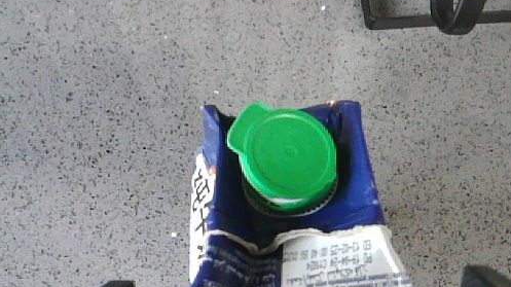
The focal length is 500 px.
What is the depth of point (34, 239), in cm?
32.8
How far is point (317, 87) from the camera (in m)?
0.384
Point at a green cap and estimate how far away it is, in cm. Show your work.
Location: (285, 149)
Edges: (248, 107), (322, 200)
Apparent size = sqrt((322 - 248)^2 + (200 - 107)^2) = 119 px
Actual size: about 3.8 cm
Distance from the camera = focal length * actual size / apparent size = 500 * 3.8 / 119 = 16.0 cm
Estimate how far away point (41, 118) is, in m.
0.349
